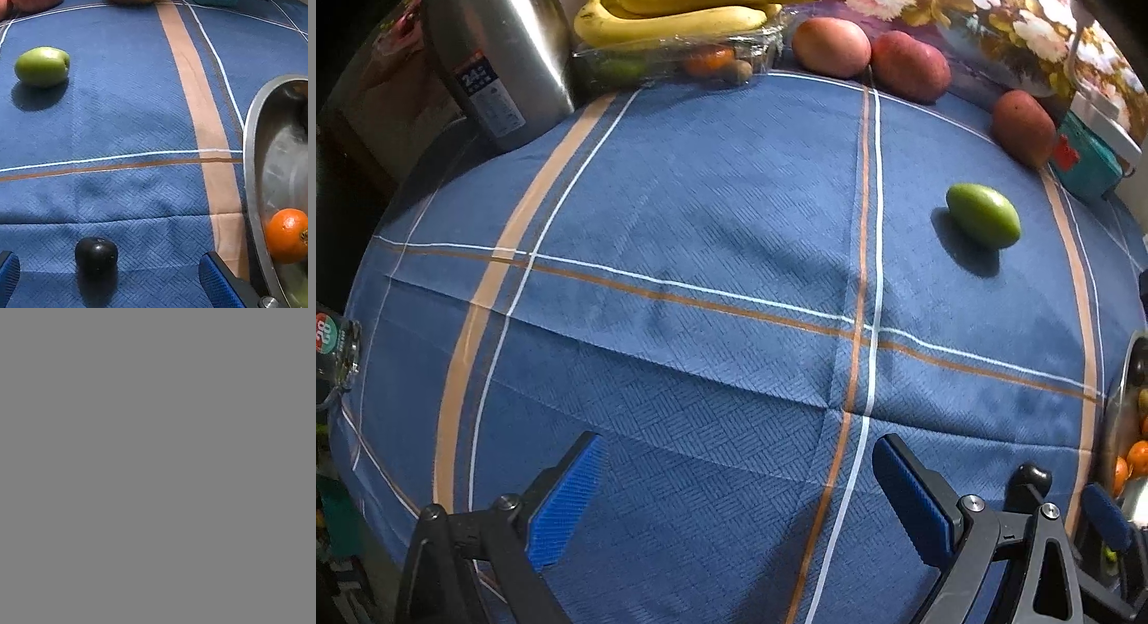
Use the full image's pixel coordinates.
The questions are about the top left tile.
The steel tray at pixel (296, 170) sits 17.5 centimetres from the camera.
The z-distance from the camera to the green fruit at pixel (42, 66) is 16.5 centimetres.
The distance between the lens and the dark plum at pixel (95, 257) is 11.4 centimetres.
The picture puts the point at (36, 116) at a depth of 17.3 centimetres.
Between the point at (51, 28) and the point at (281, 34), the one more in the foreground is the point at (51, 28).
